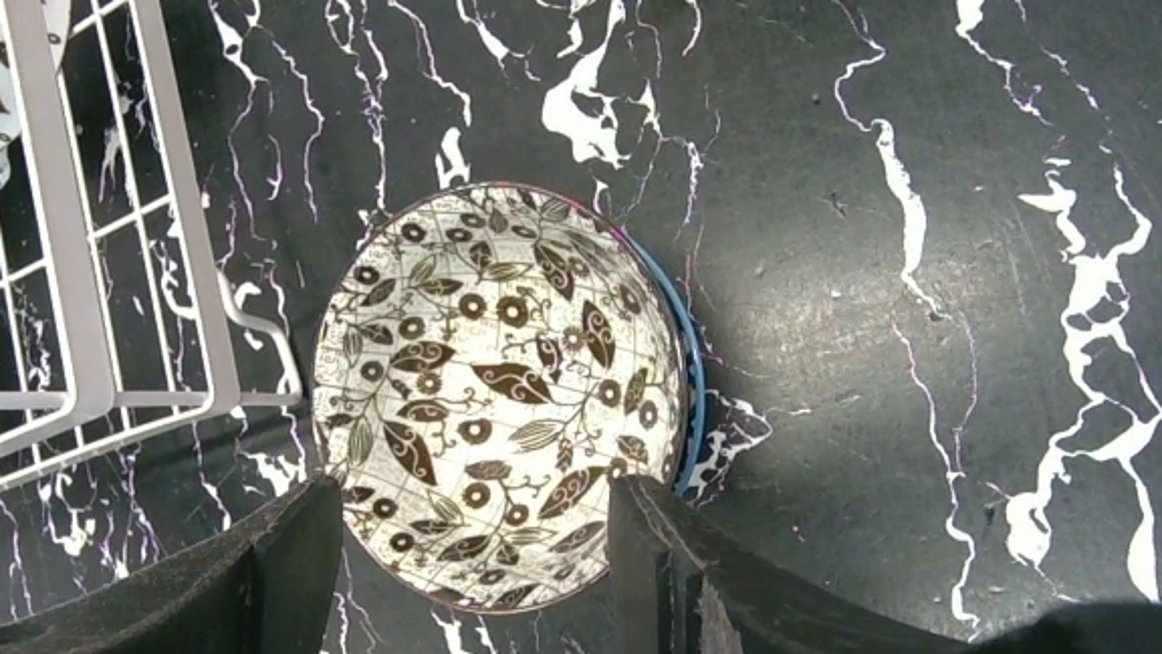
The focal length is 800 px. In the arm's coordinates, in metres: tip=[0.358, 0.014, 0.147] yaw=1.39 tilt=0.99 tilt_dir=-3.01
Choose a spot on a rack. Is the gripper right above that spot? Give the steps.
Rack: pixel (3, 356)
Where the gripper would land: (650, 463)
Error right in the picture ~ -0.331 m
Error up in the picture ~ 0.048 m
Picture right, in the arm's axes = (cos(yaw), sin(yaw)) = (cos(1.39), sin(1.39)) = (0.180, 0.984)
Picture up, in the arm's axes = (-sin(yaw), cos(yaw)) = (-0.984, 0.180)
Move = error right * picture right + error up * picture up = -0.331 * (0.180, 0.984) + 0.048 * (-0.984, 0.180) = (-0.107, -0.317) m
Goal = tip + move = (0.358, 0.014) + (-0.107, -0.317) = (0.251, -0.303) m
Distance to move = sqrt((-0.107)**2 + (-0.317)**2) = 0.335 m
Lined up (within 0.02 m)? 0.335 >= 0.02, so no
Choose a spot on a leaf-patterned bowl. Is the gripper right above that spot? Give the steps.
Leaf-patterned bowl: pixel (501, 370)
Where the gripper would land: (650, 463)
Error right in the picture ~ -0.042 m
Error up in the picture ~ 0.032 m
Picture right, in the arm's axes = (cos(yaw), sin(yaw)) = (cos(1.39), sin(1.39)) = (0.180, 0.984)
Picture up, in the arm's axes = (-sin(yaw), cos(yaw)) = (-0.984, 0.180)
Move = error right * picture right + error up * picture up = -0.042 * (0.180, 0.984) + 0.032 * (-0.984, 0.180) = (-0.039, -0.036) m
Goal = tip + move = (0.358, 0.014) + (-0.039, -0.036) = (0.319, -0.022) m
Distance to move = sqrt((-0.039)**2 + (-0.036)**2) = 0.053 m
Lined up (within 0.02 m)? 0.053 >= 0.02, so no
